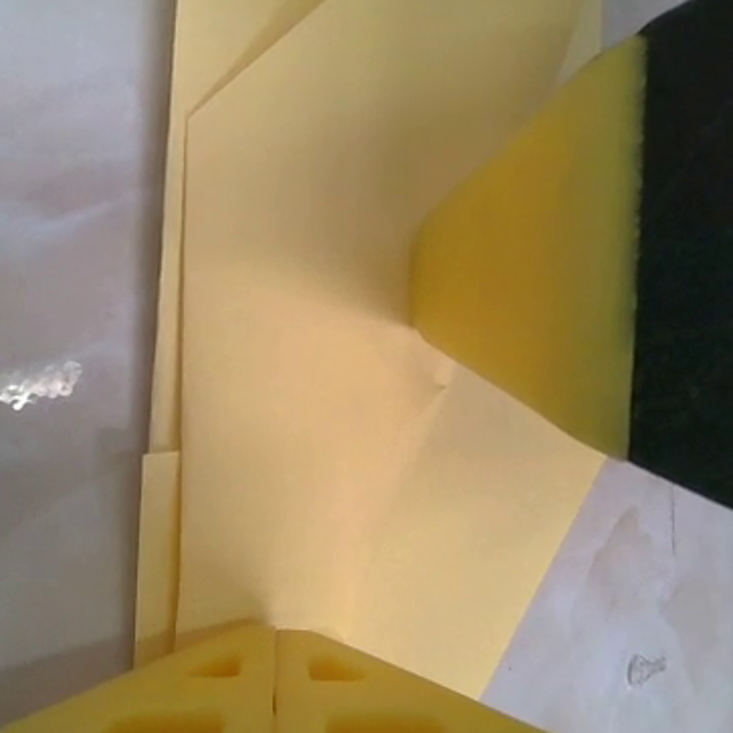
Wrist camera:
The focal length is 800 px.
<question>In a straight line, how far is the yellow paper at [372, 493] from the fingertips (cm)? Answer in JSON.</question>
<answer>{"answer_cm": 2.6}</answer>
